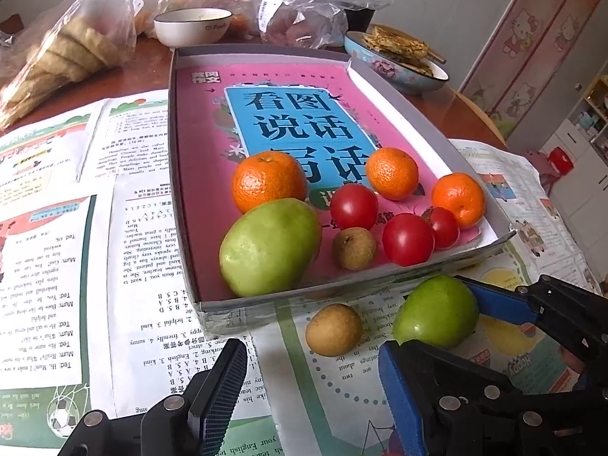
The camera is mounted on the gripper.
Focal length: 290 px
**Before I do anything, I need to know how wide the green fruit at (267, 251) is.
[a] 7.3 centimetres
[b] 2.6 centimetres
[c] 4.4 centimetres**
[c] 4.4 centimetres

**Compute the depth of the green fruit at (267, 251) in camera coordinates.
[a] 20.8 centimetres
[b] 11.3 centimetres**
[b] 11.3 centimetres

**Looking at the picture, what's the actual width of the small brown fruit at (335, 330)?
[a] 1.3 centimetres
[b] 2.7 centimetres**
[b] 2.7 centimetres

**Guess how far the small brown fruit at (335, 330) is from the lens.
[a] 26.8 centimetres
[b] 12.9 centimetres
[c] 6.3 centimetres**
[b] 12.9 centimetres

